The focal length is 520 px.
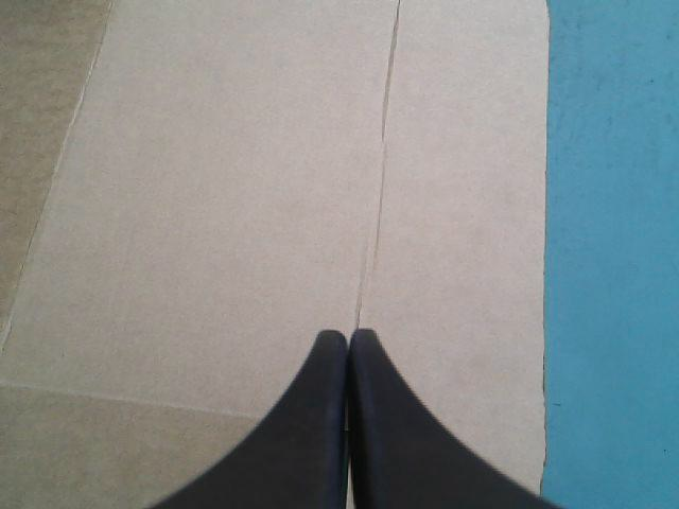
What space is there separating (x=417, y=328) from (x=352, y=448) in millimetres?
192

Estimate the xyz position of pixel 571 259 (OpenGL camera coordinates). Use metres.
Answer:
(0.135, -0.017, -0.306)

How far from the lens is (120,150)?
316 millimetres

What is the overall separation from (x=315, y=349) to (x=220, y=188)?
0.220m

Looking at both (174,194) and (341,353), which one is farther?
(174,194)

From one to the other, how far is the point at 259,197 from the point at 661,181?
0.245 m

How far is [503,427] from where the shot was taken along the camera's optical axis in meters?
0.275

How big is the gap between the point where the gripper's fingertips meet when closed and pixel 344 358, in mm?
21

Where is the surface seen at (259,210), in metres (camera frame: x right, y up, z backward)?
(-0.046, 0.011, -0.308)

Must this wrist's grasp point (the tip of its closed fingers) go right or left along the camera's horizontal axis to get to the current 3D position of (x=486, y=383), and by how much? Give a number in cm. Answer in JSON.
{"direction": "right", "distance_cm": 7.8}

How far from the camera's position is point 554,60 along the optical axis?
13.73 inches

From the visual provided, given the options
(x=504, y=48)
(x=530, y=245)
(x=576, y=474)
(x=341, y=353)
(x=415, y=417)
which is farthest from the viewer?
(x=504, y=48)

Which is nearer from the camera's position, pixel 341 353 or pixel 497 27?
pixel 341 353

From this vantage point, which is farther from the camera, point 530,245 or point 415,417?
point 530,245

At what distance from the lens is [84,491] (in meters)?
0.257

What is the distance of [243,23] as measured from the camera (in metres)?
0.352

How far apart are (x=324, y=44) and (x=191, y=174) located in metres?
0.125

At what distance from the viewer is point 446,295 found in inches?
11.65

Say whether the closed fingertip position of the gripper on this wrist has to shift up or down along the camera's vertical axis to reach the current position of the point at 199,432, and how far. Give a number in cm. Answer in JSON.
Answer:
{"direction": "down", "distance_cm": 7.1}

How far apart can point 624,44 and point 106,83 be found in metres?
0.339

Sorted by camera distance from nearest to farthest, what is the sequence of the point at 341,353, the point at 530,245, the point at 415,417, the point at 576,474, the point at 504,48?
the point at 415,417 → the point at 341,353 → the point at 576,474 → the point at 530,245 → the point at 504,48

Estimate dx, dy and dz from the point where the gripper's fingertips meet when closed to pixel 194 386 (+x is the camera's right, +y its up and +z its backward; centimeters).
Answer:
(-7.6, -5.0, -15.2)

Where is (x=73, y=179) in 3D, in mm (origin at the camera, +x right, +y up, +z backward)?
(-155, 29, -309)

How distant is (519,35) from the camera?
0.355m

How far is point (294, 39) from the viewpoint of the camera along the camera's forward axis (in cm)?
35.0

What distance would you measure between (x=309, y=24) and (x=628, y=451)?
1.032 feet

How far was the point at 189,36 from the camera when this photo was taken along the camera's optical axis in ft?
1.133
